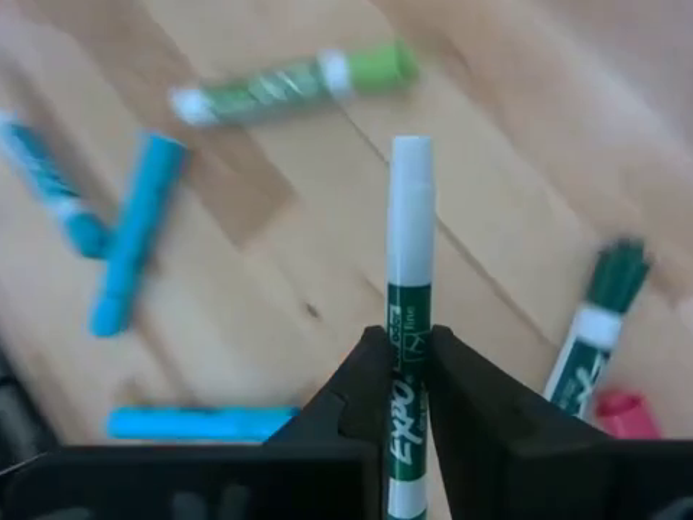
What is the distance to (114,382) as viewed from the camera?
0.947 ft

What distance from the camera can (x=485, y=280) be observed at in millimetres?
202

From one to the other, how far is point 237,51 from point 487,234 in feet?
0.523

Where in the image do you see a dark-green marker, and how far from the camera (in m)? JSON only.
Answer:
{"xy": [406, 289], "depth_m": 0.094}

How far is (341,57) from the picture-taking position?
20.8 centimetres

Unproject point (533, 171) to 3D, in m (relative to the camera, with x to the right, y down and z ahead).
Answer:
(0.078, -0.037, 0.193)

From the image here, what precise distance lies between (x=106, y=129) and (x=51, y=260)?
0.094 m

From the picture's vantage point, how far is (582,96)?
18.5cm

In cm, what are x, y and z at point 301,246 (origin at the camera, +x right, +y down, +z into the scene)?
(-2.3, -0.7, 23.6)

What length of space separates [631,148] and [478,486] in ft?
0.537

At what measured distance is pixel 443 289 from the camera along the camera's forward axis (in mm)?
209

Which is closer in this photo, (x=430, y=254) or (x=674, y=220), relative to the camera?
(x=430, y=254)

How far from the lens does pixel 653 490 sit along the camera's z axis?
0.116ft

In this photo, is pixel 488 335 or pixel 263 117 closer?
pixel 488 335

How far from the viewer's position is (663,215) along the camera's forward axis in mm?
175

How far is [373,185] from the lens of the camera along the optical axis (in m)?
0.220

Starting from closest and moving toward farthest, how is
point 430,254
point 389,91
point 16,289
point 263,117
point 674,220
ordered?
point 430,254, point 674,220, point 389,91, point 263,117, point 16,289

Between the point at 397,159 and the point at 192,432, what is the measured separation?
21.1cm
